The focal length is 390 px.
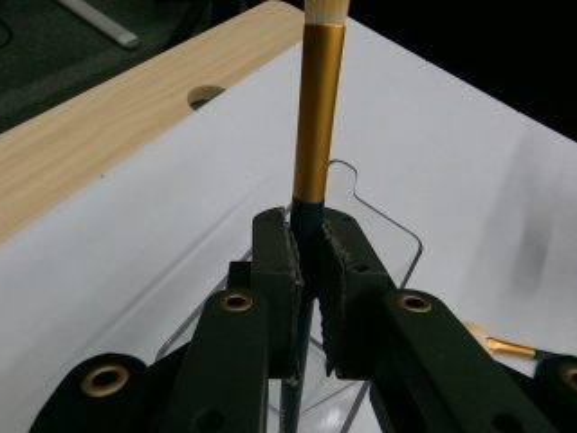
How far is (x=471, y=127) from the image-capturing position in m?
0.429

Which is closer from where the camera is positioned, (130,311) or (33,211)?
(130,311)

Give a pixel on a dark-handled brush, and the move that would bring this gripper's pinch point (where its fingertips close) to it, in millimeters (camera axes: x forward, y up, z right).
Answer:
[318,116], offset (-28, 29, 3)

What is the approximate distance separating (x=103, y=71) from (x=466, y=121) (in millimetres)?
1260

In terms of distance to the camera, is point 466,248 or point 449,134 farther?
point 449,134

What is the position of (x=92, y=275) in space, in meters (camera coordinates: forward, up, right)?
(0.230, -0.036, -0.119)

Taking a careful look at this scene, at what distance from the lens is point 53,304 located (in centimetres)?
21.4

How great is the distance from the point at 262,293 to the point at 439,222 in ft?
0.940

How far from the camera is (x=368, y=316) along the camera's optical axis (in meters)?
0.080

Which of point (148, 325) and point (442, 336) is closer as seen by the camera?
point (442, 336)

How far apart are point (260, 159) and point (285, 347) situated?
0.835ft

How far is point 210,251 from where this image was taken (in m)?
0.261

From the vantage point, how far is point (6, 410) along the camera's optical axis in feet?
0.592

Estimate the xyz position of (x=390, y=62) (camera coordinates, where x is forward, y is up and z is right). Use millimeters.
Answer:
(469, 182, 120)

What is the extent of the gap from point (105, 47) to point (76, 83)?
0.731 feet

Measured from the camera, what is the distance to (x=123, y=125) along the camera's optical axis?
33.3cm

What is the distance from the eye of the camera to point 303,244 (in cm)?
9.8

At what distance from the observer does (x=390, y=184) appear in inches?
13.56
